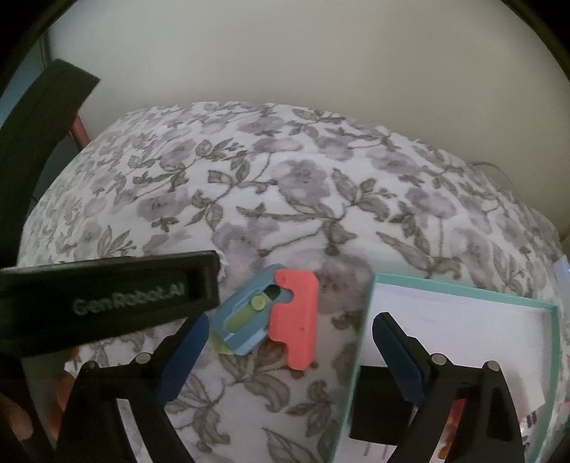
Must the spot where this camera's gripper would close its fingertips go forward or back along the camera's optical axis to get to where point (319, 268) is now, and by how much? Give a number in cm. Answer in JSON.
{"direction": "forward", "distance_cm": 4.9}

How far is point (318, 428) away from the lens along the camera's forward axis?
115 mm

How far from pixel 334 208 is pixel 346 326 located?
0.370ft

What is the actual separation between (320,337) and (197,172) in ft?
0.778

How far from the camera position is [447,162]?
0.842ft

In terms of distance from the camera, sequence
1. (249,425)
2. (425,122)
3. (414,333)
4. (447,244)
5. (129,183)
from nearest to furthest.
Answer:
(249,425) < (414,333) < (447,244) < (129,183) < (425,122)

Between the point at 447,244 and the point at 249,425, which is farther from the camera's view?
the point at 447,244

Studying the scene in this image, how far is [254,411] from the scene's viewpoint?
123 mm

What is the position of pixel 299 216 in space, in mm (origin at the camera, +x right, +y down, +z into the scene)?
(10, -32, 202)

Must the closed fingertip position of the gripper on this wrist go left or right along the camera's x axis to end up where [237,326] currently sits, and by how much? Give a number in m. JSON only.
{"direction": "left", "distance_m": 0.037}

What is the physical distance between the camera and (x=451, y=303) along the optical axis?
14.8 cm

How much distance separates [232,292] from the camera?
0.557ft

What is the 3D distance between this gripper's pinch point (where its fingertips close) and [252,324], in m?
0.032

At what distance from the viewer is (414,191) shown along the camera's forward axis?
0.221 m

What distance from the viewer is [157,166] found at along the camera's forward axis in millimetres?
270

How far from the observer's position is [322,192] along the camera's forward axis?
22.0 centimetres

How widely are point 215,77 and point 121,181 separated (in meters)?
0.311

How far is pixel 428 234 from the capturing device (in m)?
0.190

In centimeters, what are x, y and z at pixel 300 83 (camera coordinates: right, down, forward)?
(2.1, -31.2, 32.2)

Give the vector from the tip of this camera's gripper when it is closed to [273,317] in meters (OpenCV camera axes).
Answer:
(-0.012, 0.008, 0.012)

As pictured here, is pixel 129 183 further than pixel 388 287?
Yes

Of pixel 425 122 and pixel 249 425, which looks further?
pixel 425 122

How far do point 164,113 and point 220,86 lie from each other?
156 mm

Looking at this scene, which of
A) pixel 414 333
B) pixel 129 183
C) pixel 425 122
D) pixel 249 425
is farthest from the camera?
pixel 425 122

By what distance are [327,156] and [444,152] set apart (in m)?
0.217

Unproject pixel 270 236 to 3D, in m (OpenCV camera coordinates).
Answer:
(-0.016, -0.013, 0.193)

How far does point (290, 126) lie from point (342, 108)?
0.124 metres
